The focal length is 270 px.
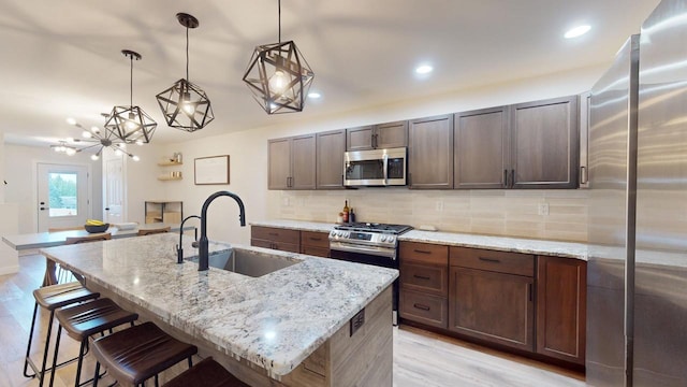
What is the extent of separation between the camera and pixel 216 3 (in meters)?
1.63

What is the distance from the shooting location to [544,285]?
2109 mm

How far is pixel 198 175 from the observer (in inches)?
219

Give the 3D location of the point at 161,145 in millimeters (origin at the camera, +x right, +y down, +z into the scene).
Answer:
(-4207, -1104, 6312)

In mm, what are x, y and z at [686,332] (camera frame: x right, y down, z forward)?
(850, 344, 676)

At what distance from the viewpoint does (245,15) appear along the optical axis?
5.73 ft

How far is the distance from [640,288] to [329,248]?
255 centimetres

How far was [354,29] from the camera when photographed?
1899 millimetres

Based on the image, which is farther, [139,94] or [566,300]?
[139,94]

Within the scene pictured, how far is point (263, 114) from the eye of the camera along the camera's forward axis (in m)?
3.93

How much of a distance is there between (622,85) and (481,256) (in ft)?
5.36

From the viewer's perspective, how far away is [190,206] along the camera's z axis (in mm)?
5758

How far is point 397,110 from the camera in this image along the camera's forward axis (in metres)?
3.38

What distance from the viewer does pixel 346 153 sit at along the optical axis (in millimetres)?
3359

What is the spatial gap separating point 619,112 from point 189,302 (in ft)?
5.88

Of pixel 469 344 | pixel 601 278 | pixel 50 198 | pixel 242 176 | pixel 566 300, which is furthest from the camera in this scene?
pixel 50 198

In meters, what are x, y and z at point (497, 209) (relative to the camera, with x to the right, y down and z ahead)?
(1.57, 0.16, 2.79)

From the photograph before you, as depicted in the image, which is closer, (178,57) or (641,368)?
(641,368)

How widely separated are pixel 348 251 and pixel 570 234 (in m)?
2.06

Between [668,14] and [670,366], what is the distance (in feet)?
3.03

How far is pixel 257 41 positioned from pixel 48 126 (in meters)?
4.82

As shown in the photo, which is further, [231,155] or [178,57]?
[231,155]

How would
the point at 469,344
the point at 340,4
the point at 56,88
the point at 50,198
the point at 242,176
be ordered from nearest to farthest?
the point at 340,4 < the point at 469,344 < the point at 56,88 < the point at 242,176 < the point at 50,198
